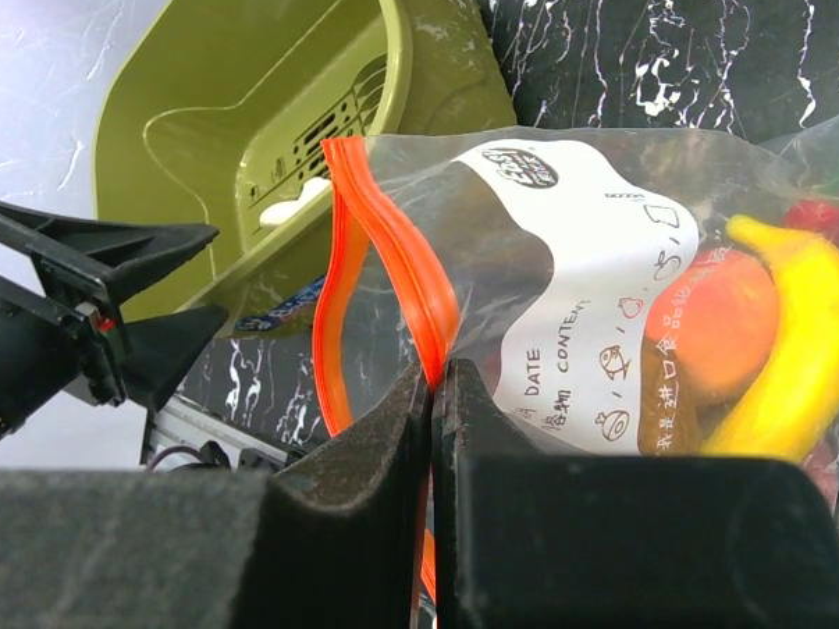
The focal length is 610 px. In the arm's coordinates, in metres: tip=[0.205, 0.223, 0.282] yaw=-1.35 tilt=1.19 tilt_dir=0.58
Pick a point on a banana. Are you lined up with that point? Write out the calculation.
Banana: at (778, 420)
Going straight down, the gripper lands at: (743, 390)
Error right in the image ≈ 0.040 m
Error up in the image ≈ -0.015 m
Image right, in the arm's axes = (cos(yaw), sin(yaw)) = (cos(-1.35), sin(-1.35)) = (0.219, -0.976)
Image up, in the arm's axes = (-sin(yaw), cos(yaw)) = (0.976, 0.219)
Move = error right × image right + error up × image up = 0.040 × (0.219, -0.976) + (-0.015) × (0.976, 0.219) = (-0.006, -0.042) m
Target = tip + move = (0.205, 0.223) + (-0.006, -0.042) = (0.199, 0.181) m
Length of the move = √((-0.006)² + (-0.042)²) = 0.042 m
Lined up (within 0.02 m)? 0.042 ≥ 0.02, so no
